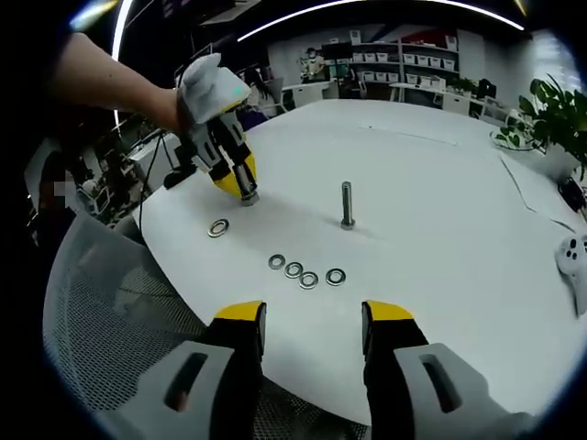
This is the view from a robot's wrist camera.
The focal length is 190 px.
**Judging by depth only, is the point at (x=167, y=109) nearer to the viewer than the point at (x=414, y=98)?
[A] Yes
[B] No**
[A] Yes

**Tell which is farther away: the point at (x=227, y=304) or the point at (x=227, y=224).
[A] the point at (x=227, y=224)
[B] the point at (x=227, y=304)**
[A] the point at (x=227, y=224)

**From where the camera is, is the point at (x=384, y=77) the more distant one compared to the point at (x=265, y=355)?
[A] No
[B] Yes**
[B] Yes

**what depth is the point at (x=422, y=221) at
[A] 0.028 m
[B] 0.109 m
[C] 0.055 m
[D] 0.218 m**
[D] 0.218 m

